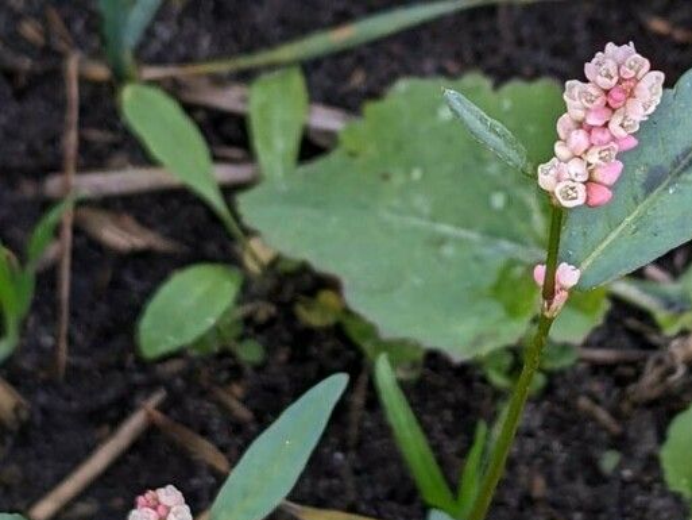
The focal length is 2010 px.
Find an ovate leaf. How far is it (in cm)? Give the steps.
Position in the image: (421, 214)
Opposite edges: (278, 249), (534, 187)
Size in the image = sqrt((534 - 278)^2 + (249 - 187)^2) = 263 px
Real size: about 4.8 cm
Depth = focal length * real size / size in the image = 2010 * 4.8 / 263 = 36.7 cm
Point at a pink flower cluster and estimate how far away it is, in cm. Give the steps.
Position in the image: (600, 126)
Opposite edges: (563, 205), (634, 46)
Size in the image = sqrt((634 - 563)^2 + (205 - 46)^2) = 174 px
Real size: about 2.0 cm
Depth = focal length * real size / size in the image = 2010 * 2.0 / 174 = 23.1 cm
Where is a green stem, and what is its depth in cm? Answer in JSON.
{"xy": [483, 496], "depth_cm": 25.5}
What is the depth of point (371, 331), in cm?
36.0
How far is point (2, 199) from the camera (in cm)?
37.1
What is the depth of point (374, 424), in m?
0.36
